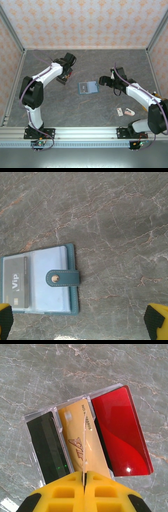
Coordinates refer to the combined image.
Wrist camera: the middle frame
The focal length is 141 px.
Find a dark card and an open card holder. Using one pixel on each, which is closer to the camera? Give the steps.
Dark card: pixel (16, 283), depth ≈ 24.0 cm
Open card holder: pixel (50, 297), depth ≈ 21.0 cm
Comparison: 21.0 < 24.0
Answer: open card holder
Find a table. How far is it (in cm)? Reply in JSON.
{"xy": [123, 225], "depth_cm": 18.7}
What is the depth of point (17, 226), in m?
0.270
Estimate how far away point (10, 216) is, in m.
0.281
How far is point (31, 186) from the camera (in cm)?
26.7
